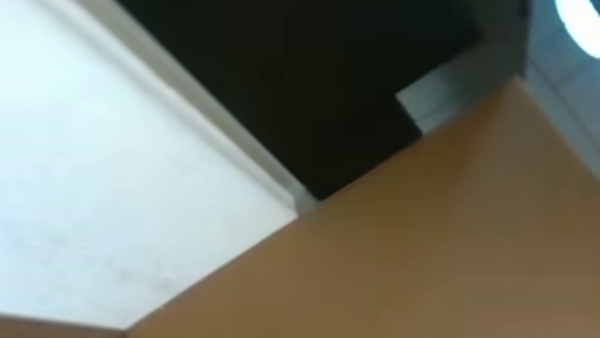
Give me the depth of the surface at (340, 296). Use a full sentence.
The distance between the lens and the surface at (340, 296) is 0.960 metres.

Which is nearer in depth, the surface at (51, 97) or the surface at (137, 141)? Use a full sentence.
Comparing the surface at (51, 97) with the surface at (137, 141), the nearer to the camera is the surface at (51, 97).

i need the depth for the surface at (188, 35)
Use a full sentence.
The distance between the lens and the surface at (188, 35) is 0.664 metres.

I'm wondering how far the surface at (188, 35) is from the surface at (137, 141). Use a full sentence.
Measured in 3D, the distance from the surface at (137, 141) to the surface at (188, 35) is 0.120 metres.

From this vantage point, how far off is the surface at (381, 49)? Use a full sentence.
From where the picture was taken, the surface at (381, 49) is about 0.854 metres away.

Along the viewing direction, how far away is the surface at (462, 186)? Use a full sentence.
Looking through the camera, the surface at (462, 186) is about 0.950 metres away.

